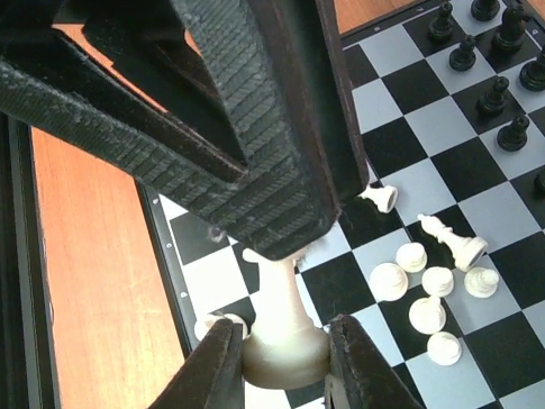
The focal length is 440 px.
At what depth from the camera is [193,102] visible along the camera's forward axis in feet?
0.34

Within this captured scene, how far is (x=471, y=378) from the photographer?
216 millimetres

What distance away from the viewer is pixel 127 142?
0.238 feet

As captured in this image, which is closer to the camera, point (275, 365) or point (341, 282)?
point (275, 365)

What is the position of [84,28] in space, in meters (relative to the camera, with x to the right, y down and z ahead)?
(-0.048, -0.045, 0.110)

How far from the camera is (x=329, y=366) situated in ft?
0.29

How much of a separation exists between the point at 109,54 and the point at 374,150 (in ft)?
0.61

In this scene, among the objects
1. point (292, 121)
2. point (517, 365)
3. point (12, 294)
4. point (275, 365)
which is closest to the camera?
point (292, 121)

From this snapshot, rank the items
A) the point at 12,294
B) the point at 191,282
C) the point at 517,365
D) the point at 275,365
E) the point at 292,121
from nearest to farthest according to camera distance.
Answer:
1. the point at 292,121
2. the point at 275,365
3. the point at 517,365
4. the point at 191,282
5. the point at 12,294

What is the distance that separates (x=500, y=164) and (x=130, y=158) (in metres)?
0.23

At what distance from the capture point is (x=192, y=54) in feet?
0.36

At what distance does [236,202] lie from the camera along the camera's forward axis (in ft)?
0.24

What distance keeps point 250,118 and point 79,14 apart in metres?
0.07

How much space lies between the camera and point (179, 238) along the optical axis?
27.1 centimetres

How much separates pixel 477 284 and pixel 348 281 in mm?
65

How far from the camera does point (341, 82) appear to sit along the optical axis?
8.6 cm

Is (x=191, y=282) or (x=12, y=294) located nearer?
(x=191, y=282)

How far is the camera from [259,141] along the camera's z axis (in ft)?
0.21

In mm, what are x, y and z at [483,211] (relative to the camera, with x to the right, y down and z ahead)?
(116, 4, 240)

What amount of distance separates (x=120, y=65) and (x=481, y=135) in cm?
21.6

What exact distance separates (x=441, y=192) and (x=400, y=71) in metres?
0.09

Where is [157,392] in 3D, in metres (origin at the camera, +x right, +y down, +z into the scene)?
(-0.067, 0.109, 0.261)

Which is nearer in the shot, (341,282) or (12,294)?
(341,282)
